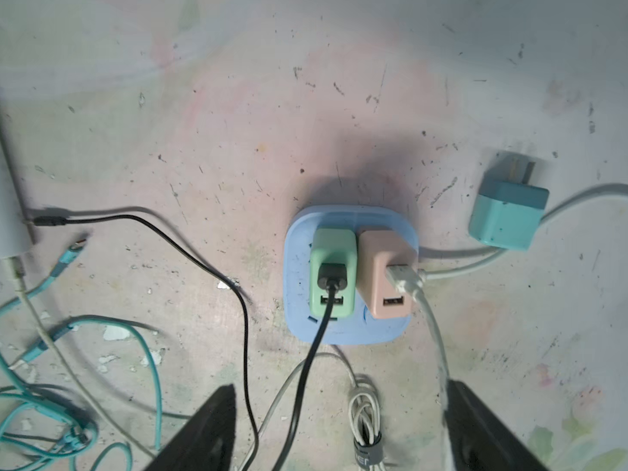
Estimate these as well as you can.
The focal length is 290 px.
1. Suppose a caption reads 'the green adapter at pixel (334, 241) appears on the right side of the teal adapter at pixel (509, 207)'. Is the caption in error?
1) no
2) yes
2)
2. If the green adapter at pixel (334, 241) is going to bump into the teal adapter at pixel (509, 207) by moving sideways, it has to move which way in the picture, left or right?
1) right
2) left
1)
